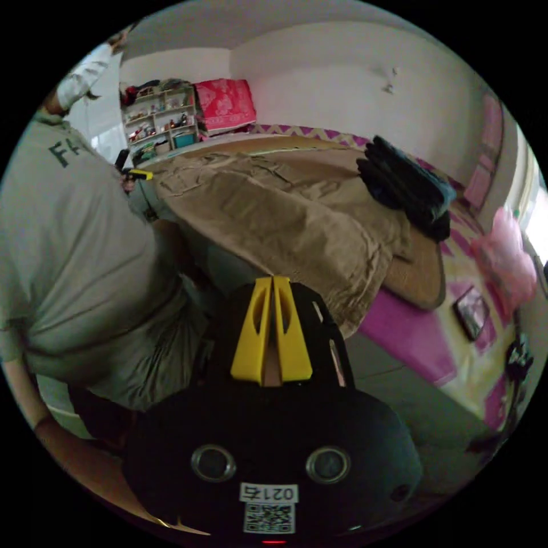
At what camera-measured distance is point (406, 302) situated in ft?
0.781

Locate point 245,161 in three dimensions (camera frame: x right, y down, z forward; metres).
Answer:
(-0.153, -0.585, 0.683)

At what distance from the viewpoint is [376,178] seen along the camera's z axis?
1.463 ft

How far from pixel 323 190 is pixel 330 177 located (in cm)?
18.3

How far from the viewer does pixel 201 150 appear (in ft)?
3.797

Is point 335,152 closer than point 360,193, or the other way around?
point 360,193

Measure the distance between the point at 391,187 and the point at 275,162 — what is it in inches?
21.42

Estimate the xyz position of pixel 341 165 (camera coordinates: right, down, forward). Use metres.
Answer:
(0.384, -0.656, 0.765)

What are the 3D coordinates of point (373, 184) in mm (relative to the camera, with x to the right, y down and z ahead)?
(354, -338, 467)

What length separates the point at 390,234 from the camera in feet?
1.159

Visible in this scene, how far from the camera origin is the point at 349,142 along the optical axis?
143.8 centimetres

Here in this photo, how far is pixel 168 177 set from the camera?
0.593 meters

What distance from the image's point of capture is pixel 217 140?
1.782m

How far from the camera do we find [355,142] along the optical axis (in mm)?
1392

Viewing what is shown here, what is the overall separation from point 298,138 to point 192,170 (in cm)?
162.8

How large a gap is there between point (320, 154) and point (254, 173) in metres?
0.713

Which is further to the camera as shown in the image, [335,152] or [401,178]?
[335,152]

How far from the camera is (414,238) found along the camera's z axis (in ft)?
1.159

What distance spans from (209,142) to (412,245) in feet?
8.359

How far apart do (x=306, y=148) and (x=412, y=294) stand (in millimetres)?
1355
